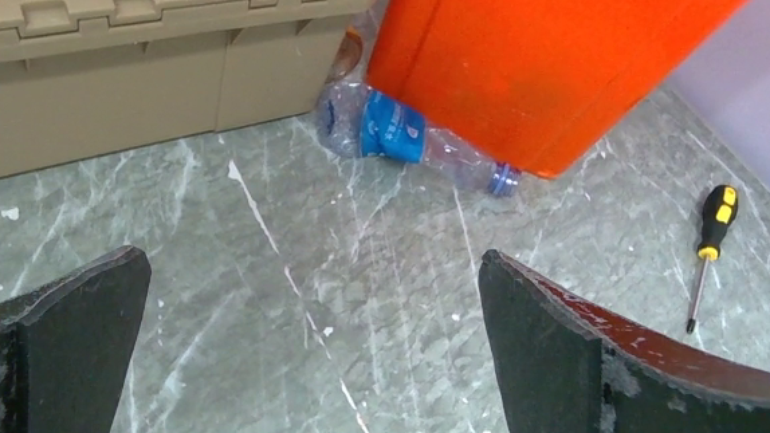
Q1. If you swept your gaze across the photo from one side edge to the other, which edge, right or left, should you start from to reach the tan toolbox seen at (15, 34) as early as possible?
A1. left

Q2. After spinning the image half a turn, is the tan toolbox seen at (15, 34) on the left-hand side?
A2. no

